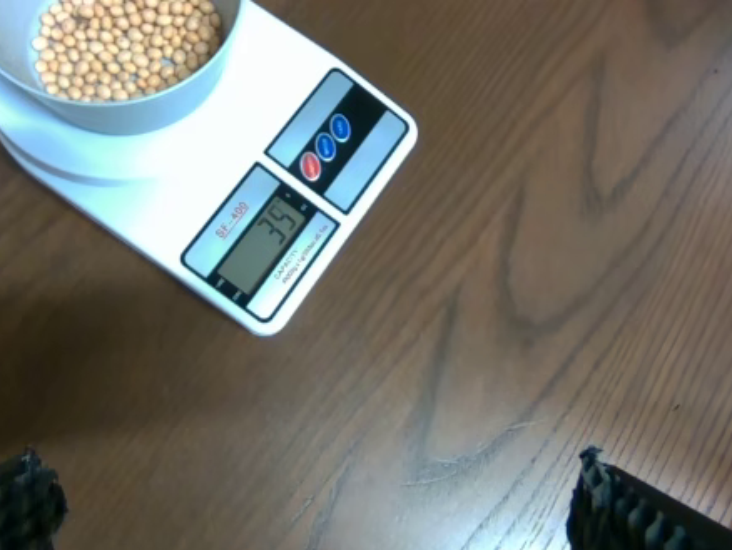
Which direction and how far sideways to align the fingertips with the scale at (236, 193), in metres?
0.043 meters left
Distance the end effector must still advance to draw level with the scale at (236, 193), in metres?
0.205 meters
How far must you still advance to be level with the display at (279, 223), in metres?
0.201 meters
